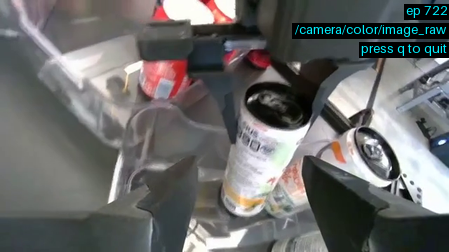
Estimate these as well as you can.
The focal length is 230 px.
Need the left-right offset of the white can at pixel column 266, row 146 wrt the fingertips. 0.019 m to the right.
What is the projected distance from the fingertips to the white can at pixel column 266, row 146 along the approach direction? 0.060 m.
